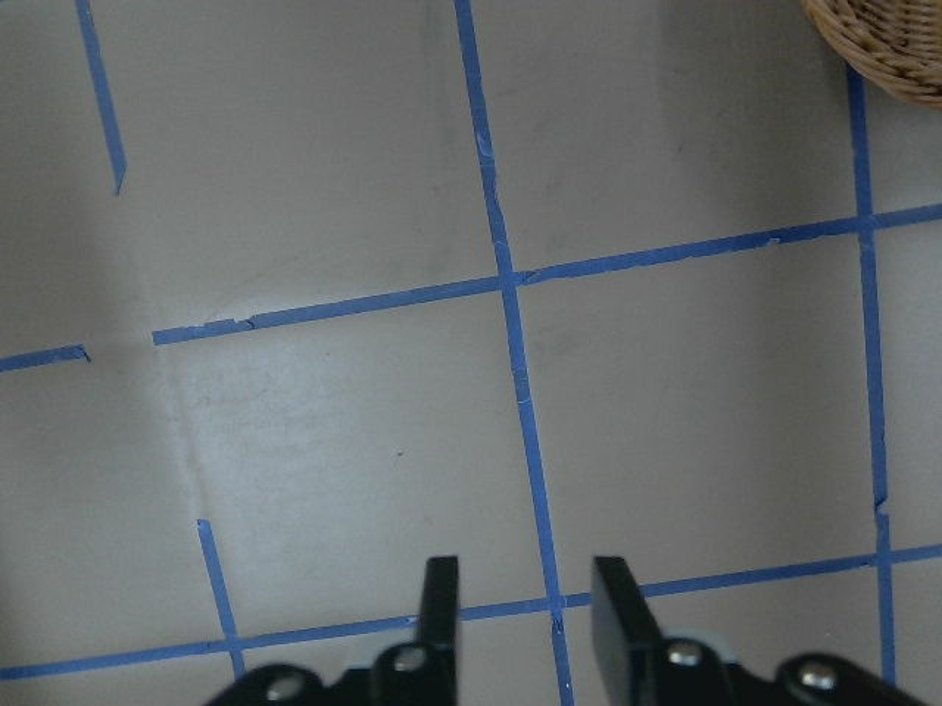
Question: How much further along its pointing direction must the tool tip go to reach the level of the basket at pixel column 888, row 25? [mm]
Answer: 277 millimeters

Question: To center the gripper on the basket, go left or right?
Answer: Right

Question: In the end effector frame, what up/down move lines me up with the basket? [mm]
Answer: 235 millimeters up

